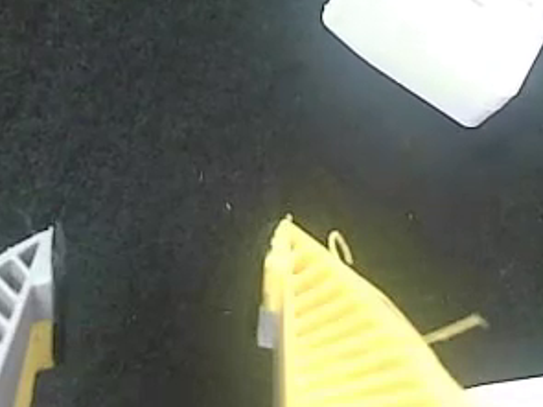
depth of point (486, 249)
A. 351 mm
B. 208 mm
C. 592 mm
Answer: B.
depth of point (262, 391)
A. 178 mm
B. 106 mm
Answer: A.
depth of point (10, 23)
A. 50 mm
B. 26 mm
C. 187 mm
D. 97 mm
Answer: C.
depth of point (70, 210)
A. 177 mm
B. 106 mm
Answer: A.
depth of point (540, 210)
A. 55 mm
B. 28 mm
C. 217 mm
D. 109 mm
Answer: C.
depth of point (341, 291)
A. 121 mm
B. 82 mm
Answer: A.
